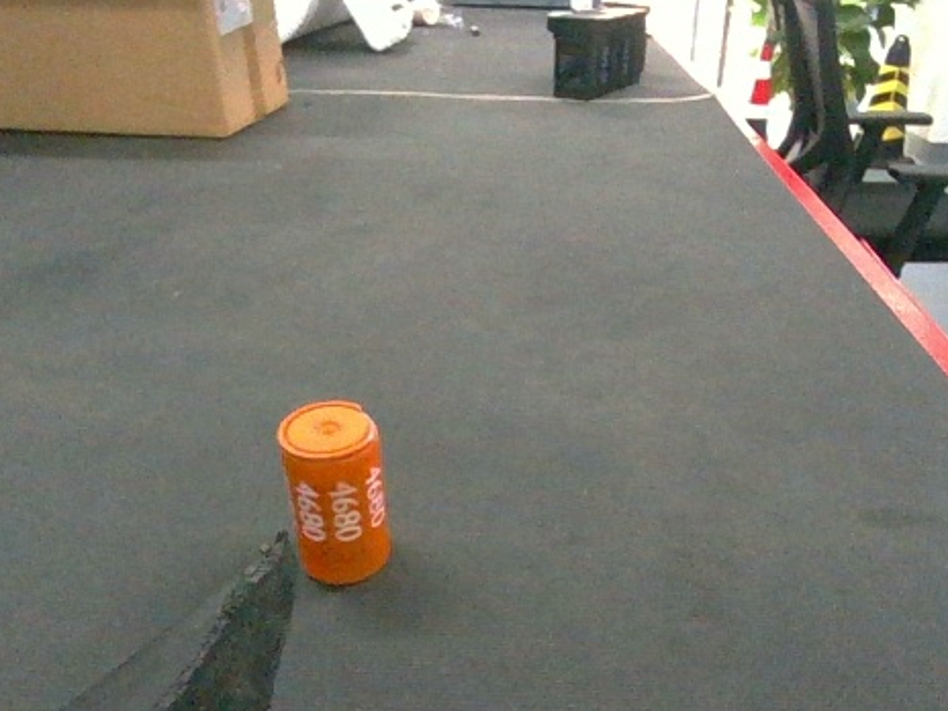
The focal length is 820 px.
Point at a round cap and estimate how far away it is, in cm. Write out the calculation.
Location: (327, 430)
Endpoints: (278, 429), (370, 429)
Apparent span = 370 − 278 = 92 px
Real span ≈ 4.2 cm
Depth = focal length × real span ÷ apparent span = 820 × 4.2 ÷ 92 = 37.4 cm
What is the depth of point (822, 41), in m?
1.766
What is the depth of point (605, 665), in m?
0.366
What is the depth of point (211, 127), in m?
1.141
